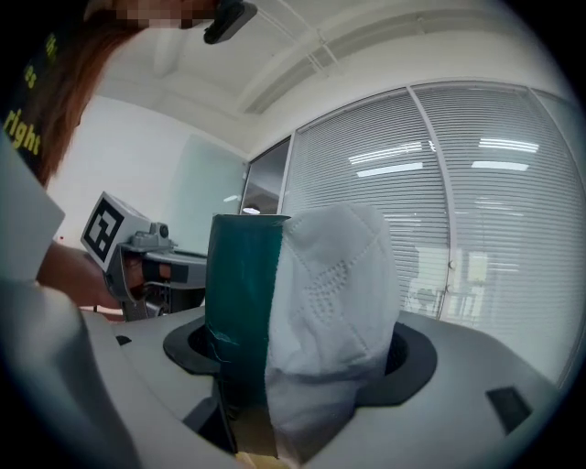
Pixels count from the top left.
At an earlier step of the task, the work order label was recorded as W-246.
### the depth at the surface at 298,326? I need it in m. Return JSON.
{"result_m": 0.062}

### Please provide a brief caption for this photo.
Green and white items at a gripper indoors

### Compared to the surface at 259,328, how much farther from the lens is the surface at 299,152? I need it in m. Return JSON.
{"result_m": 1.055}

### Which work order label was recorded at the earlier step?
W-246

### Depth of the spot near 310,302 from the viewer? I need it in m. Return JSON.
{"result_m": 0.063}

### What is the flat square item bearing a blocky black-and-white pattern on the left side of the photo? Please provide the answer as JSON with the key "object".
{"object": "fiducial marker"}

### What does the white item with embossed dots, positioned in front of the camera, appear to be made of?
It appears to be made of a soft, tissue-like or fabric-like material.

